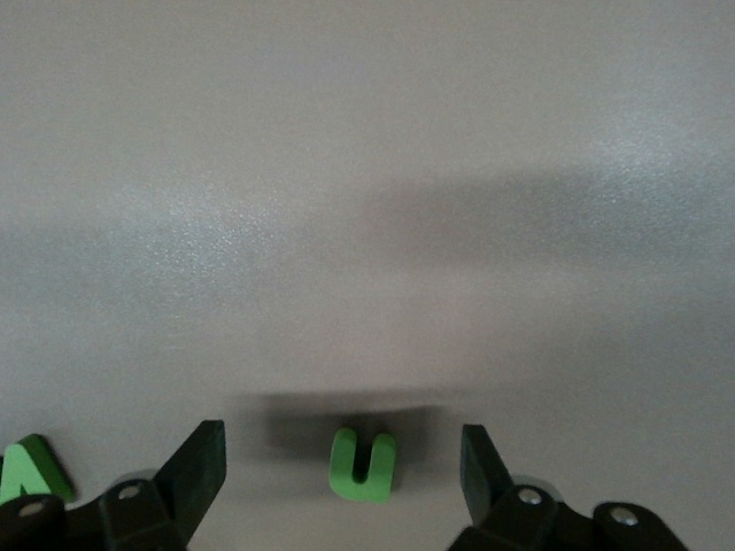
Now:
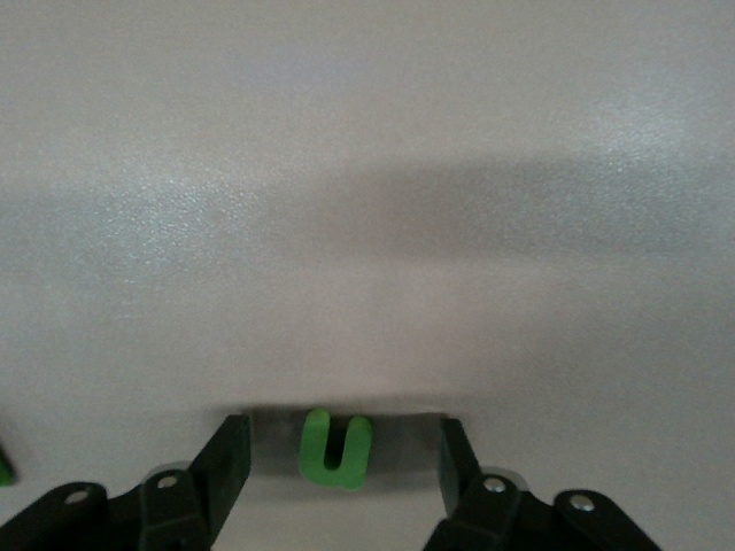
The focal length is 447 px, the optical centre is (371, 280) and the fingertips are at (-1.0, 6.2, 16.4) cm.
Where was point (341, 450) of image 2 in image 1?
[367, 465]
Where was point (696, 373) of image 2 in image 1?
[699, 386]
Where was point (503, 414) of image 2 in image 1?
[519, 425]
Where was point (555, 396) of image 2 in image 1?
[566, 411]
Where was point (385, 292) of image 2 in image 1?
[401, 305]
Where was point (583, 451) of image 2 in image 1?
[596, 463]
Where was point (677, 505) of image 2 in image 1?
[689, 514]
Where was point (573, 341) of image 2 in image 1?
[579, 359]
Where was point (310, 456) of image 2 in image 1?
[339, 470]
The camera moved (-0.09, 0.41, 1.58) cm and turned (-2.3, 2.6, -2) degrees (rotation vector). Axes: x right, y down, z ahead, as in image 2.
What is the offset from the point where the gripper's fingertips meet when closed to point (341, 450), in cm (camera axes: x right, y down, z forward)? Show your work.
Same point in image 1: (367, 465)
Lens distortion: small
Without the rotation = (367, 465) rotated by (2.3, -2.6, 2) degrees = (341, 444)
Disparity in y = 444 - 450 = -6 px, too small to triangulate
Estimated depth ≈ 15.8 cm
Right of the camera = (x - centre x) · depth / focal length = (341 - 371) · 15.8 / 447 = -1.1 cm
Down from the camera = (y - centre y) · depth / focal length = (450 - 280) · 15.8 / 447 = 6.0 cm
Offset = (right, down, depth) - fingertips = (-1.1, 6.0, 15.8) - (-1.0, 6.2, 16.4) = (-0.1, -0.2, -0.6) cm
Would the fingertips close on that exact spot? yes
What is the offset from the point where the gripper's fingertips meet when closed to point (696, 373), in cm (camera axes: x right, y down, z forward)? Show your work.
Same point in image 1: (699, 386)
Lens distortion: small
Without the rotation = (699, 386) rotated by (2.3, -2.6, 2) degrees = (663, 375)
Disparity in x = 663 - 696 = -33 px
Pixels from centre = 663 - 371 = 292 px
Depth = (focal length · move right - pixels from centre · move ahead) / disparity = (447 · (-0.09) - 292 · 1.58) / (-33) = (-40.23 - 461.36) / (-33) = -501.59 / (-33) = 15.2 cm
Right of the camera ≈ 11.2 cm
Down from the camera ≈ 3.2 cm
Offset = (right, down, depth) - fingertips = (11.2, 3.2, 15.2) - (-1.0, 6.2, 16.4) = (12.2, -3.0, -1.2) cm
Would the fingertips close on that exact spot? no
